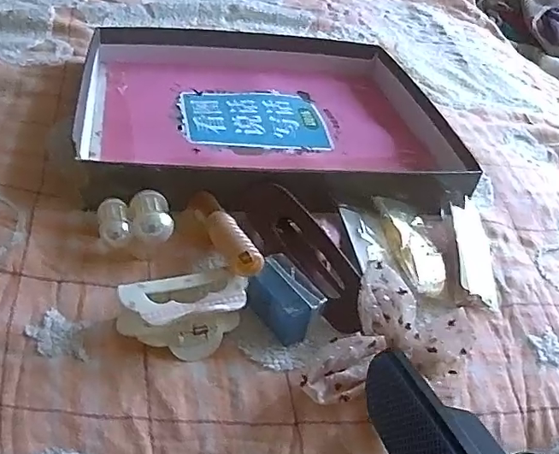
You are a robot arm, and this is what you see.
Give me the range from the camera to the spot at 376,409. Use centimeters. Approximately 11.2 cm.
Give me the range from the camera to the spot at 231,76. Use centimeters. Approximately 49.5 cm.
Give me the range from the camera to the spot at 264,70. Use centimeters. Approximately 51.8 cm.
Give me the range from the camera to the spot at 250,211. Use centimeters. Approximately 33.7 cm.
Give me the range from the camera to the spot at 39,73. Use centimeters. Approximately 43.8 cm.
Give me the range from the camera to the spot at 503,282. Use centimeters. Approximately 37.1 cm.
